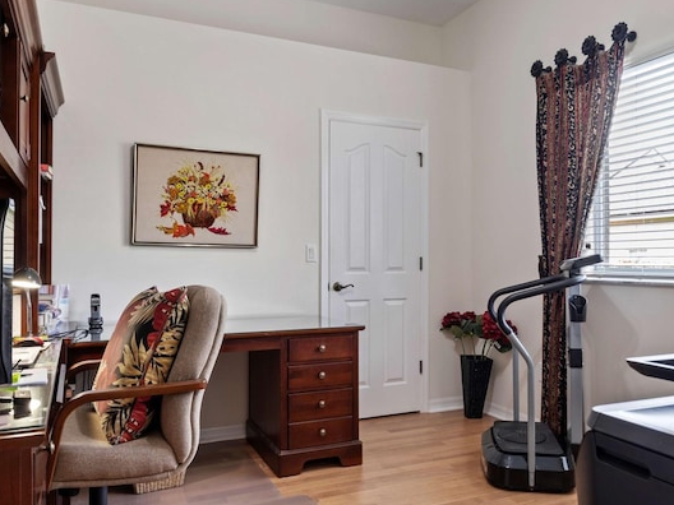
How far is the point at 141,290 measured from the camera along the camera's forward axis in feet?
10.8

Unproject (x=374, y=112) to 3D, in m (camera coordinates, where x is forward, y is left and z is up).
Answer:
(3.91, -0.27, 1.00)

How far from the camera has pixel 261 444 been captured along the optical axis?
3.17m

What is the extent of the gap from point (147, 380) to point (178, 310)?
0.25m

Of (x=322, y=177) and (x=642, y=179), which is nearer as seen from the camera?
(x=642, y=179)

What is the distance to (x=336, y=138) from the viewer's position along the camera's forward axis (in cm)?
379

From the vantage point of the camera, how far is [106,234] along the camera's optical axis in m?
3.20

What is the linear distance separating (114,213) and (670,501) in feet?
10.4

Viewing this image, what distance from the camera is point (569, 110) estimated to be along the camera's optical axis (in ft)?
10.4

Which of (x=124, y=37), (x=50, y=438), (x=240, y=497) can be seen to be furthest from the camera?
(x=124, y=37)

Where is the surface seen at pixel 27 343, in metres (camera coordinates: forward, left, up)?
(2.18, 1.22, -0.36)

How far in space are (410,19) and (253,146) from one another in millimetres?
1929

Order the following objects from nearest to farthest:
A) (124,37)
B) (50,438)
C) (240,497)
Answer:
(50,438)
(240,497)
(124,37)

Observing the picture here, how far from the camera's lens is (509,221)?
12.4 feet

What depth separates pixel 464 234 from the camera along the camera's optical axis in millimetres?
4181

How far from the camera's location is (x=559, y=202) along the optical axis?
3.23 meters

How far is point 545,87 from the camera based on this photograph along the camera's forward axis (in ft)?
11.1

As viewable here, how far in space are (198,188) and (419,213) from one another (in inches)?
63.5

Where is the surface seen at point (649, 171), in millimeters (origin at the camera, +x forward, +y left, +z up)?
(2859, -1662, 431)

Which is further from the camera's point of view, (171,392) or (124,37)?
(124,37)

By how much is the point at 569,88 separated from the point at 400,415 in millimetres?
2452

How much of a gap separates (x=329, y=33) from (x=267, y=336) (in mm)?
2579

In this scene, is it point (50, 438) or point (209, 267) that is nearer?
point (50, 438)
